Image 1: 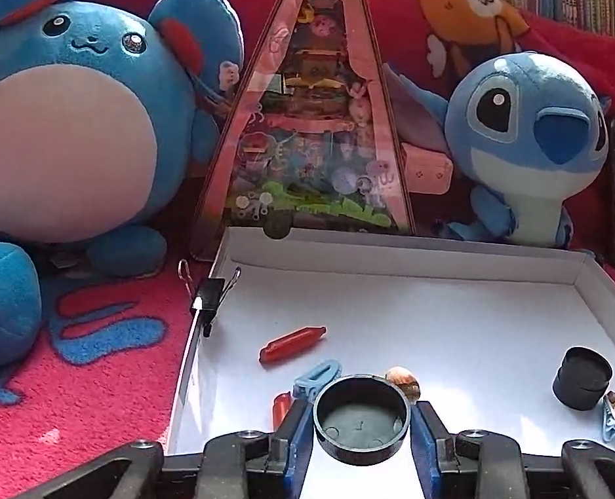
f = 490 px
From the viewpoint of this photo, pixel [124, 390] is 249 millimeters away.
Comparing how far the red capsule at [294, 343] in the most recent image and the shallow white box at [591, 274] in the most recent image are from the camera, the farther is the shallow white box.
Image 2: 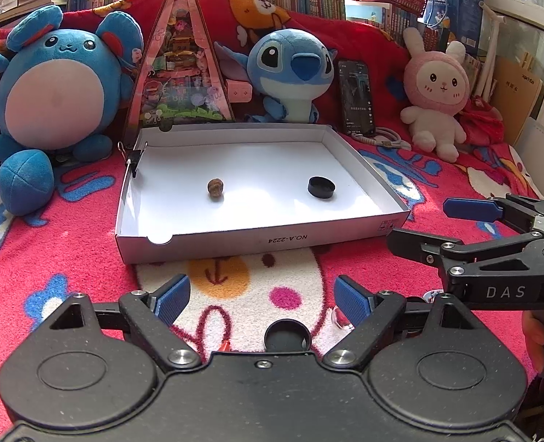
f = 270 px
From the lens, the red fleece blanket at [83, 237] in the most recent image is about 220 millimeters away.
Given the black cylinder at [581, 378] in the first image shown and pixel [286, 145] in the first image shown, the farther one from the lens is pixel [286, 145] in the first image shown.
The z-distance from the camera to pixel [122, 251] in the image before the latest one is 343 millimeters.
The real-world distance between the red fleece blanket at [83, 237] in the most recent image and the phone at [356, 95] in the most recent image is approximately 532 millimeters.
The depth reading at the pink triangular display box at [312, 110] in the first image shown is 343 millimeters.
